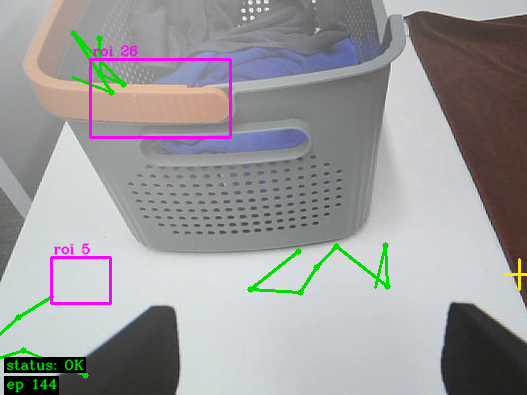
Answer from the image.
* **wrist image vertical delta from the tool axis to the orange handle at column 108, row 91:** Up by 0.04 m
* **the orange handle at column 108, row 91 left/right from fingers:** Left by 0.12 m
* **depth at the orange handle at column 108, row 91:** 0.30 m
